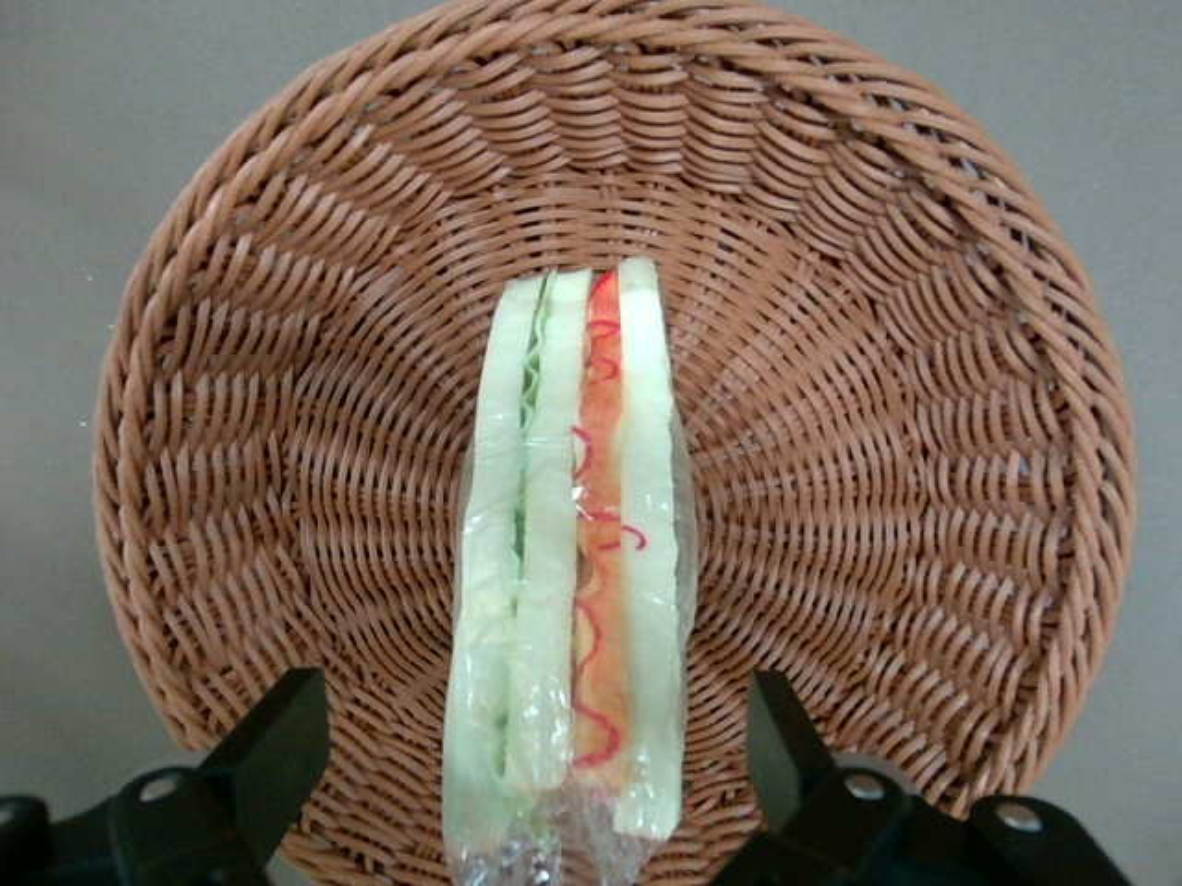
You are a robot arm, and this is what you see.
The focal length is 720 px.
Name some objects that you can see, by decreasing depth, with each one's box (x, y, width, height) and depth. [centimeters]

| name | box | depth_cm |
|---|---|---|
| brown wicker basket | [96, 0, 1038, 882] | 23.5 |
| wrapped sandwich | [443, 258, 253, 628] | 14.2 |

